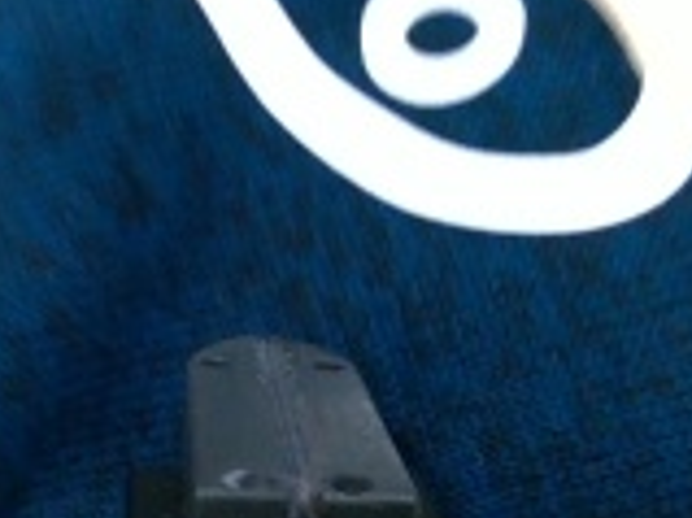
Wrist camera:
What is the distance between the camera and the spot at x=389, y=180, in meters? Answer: Roughly 0.118 meters.
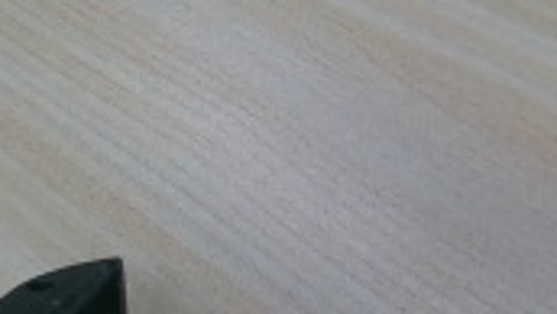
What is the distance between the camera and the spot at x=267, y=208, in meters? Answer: Roughly 0.116 meters.
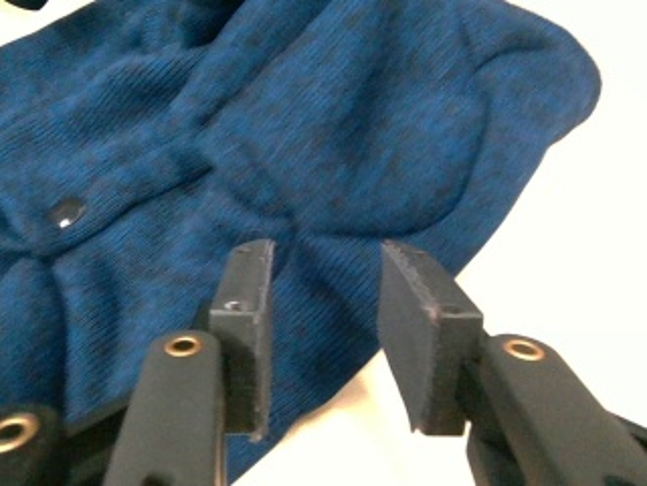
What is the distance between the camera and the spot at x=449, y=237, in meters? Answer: Roughly 0.108 meters.
